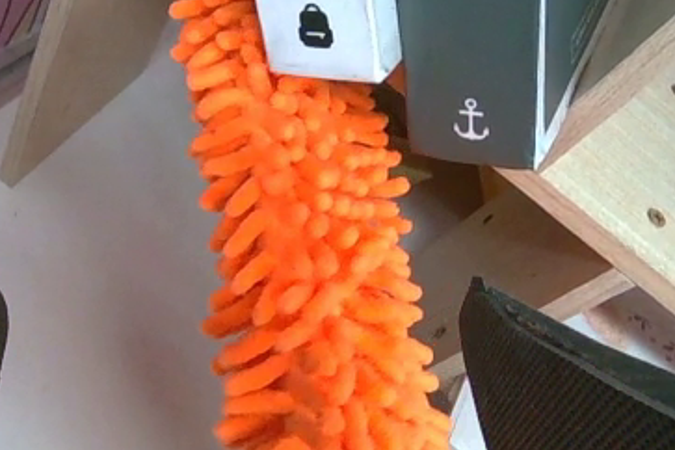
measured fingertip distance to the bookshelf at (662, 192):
8.9in
